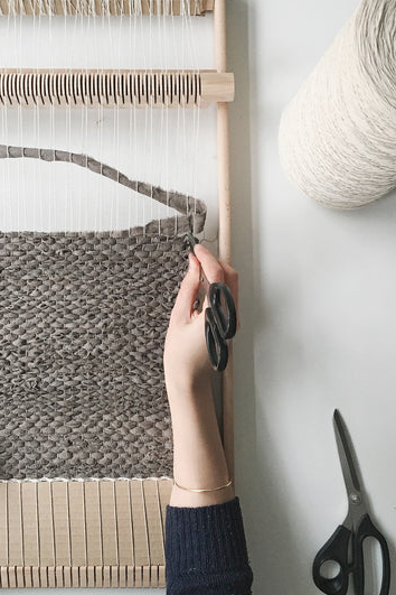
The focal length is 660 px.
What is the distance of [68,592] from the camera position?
105 cm

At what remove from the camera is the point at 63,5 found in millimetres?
1010

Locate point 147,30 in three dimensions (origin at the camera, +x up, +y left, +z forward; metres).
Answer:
(0.43, 0.08, 1.05)

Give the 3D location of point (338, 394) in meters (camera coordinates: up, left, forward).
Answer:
(-0.16, -0.23, 1.06)

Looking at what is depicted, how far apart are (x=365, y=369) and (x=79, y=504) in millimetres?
495

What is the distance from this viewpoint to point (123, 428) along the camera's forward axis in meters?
1.01

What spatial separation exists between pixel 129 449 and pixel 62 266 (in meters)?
0.30

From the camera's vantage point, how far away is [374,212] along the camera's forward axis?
107 centimetres

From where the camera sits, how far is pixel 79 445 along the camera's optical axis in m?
1.01

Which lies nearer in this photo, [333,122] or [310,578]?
[333,122]

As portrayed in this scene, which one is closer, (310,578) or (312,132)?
(312,132)

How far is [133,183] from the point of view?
1.00 metres

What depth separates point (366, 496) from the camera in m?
1.06

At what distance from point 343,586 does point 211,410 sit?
1.16 feet

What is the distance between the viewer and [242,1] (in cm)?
106

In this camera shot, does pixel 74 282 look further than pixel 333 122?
Yes

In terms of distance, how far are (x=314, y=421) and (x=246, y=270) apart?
0.87 ft

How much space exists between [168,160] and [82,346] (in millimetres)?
324

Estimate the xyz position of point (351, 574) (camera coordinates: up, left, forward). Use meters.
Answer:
(-0.44, -0.24, 1.05)

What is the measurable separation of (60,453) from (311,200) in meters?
0.56

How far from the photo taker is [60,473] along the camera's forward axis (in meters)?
1.01
